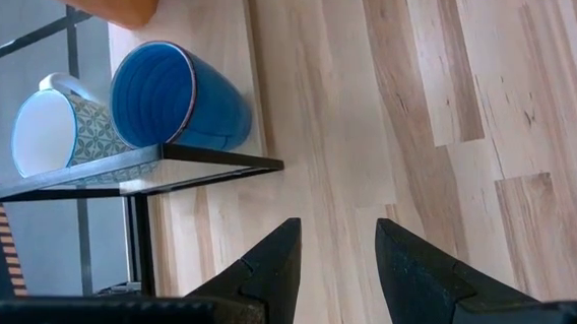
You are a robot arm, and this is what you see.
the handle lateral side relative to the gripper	Left
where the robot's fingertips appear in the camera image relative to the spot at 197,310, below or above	Above
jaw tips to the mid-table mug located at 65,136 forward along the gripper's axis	178 mm
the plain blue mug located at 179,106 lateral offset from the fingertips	137 mm to the left
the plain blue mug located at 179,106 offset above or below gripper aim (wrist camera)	12 mm up
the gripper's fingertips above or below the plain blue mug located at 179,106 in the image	Below
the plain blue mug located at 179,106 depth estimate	309 mm
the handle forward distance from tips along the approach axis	228 mm
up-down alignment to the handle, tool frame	33 mm up
